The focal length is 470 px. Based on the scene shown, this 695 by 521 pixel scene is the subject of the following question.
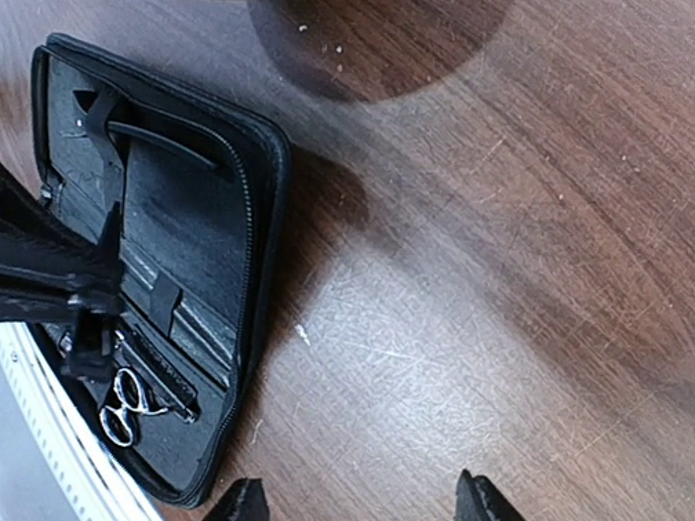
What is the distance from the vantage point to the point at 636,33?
116 mm

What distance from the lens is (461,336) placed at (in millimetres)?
154

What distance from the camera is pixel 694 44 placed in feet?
0.35

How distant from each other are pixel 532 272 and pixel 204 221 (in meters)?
0.13

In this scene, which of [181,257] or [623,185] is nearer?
[623,185]

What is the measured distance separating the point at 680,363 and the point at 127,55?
30.1cm

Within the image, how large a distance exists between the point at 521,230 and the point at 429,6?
0.283 feet

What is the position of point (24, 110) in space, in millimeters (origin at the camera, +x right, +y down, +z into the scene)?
(-271, -123, 313)

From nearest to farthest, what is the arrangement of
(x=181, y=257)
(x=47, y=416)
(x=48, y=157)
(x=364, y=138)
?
(x=364, y=138) < (x=181, y=257) < (x=48, y=157) < (x=47, y=416)

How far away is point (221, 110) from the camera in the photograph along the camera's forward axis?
0.17 meters

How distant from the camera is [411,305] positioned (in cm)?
16.2

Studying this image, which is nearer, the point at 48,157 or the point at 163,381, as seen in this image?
the point at 163,381

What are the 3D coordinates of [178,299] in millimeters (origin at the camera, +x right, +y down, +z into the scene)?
(-78, 18, 206)

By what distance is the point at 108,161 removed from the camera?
213mm

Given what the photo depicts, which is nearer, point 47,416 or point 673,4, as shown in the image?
point 673,4

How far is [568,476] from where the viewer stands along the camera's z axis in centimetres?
13.7

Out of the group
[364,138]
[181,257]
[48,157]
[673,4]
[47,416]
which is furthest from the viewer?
[47,416]

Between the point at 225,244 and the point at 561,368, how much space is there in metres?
0.13

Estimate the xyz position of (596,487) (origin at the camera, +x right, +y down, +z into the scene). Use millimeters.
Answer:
(85, 78, 132)

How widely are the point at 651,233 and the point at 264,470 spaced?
0.19 metres

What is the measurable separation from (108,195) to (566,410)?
230 mm

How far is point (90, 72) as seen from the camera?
0.665 ft

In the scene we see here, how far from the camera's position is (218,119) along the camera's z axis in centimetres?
17.0
